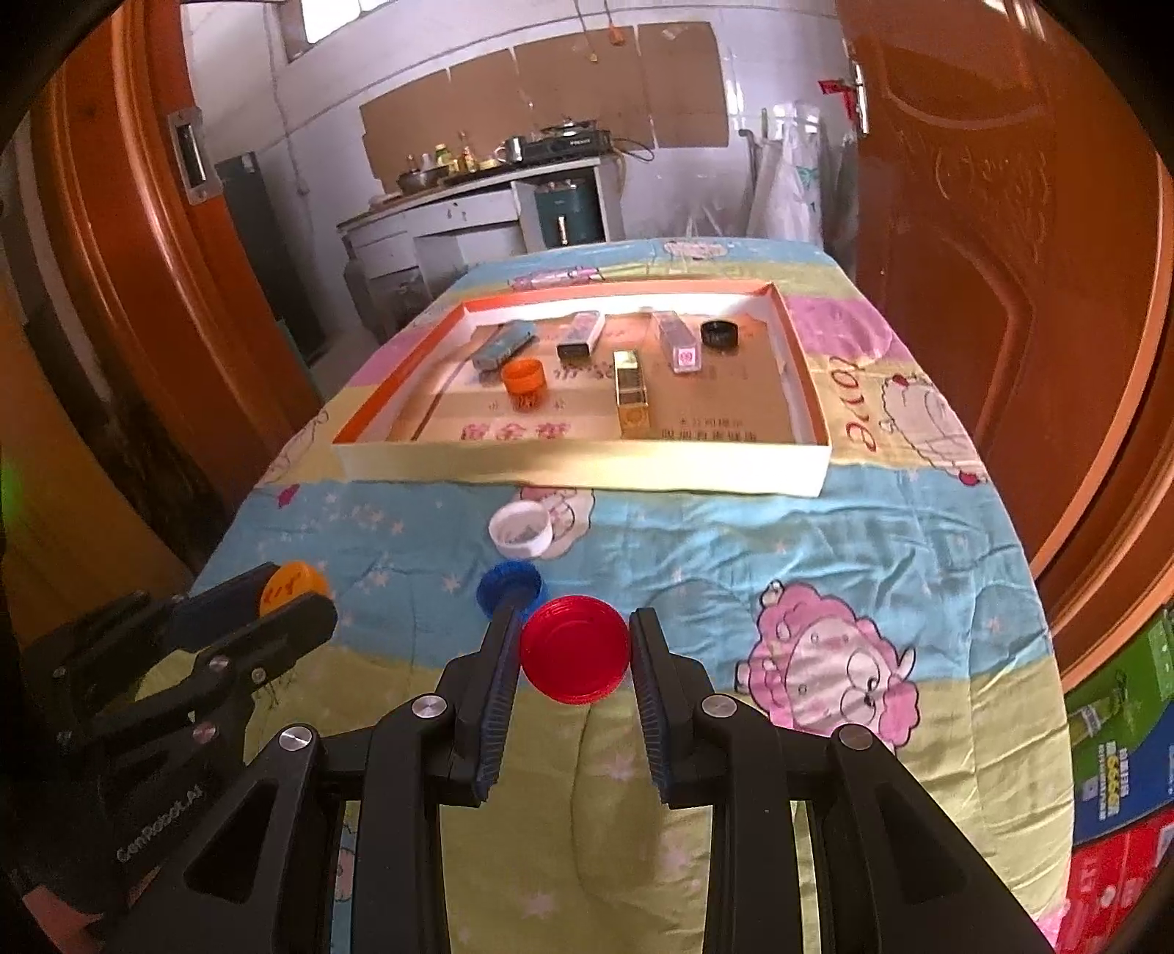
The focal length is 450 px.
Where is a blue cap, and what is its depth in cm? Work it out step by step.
Location: (511, 581)
Edges: (484, 613), (537, 570)
Span in pixels = sqrt((537 - 484)^2 + (613 - 570)^2) = 68 px
Real span ≈ 3.1 cm
Distance from the camera = focal length * real span / span in pixels = 450 * 3.1 / 68 = 20.5 cm
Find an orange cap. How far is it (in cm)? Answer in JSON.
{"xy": [295, 577], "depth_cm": 13.8}
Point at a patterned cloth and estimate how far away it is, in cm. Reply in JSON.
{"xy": [882, 601], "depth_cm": 16.3}
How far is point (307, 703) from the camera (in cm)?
17.7
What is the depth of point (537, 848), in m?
0.125
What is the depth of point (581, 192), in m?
1.461
